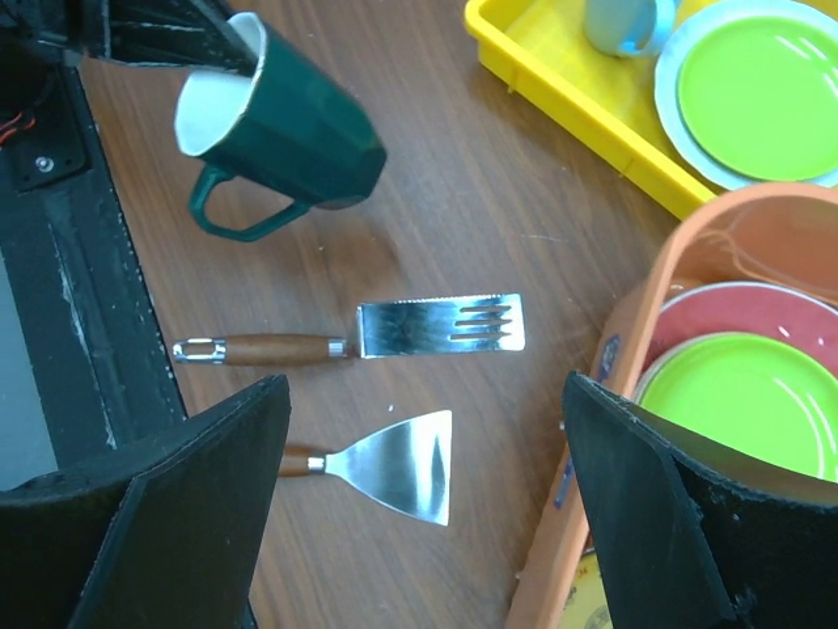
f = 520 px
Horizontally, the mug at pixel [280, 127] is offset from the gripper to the left.
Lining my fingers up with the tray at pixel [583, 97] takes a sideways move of 0.120 meters to the right.
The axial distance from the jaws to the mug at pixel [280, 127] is 0.174 meters.
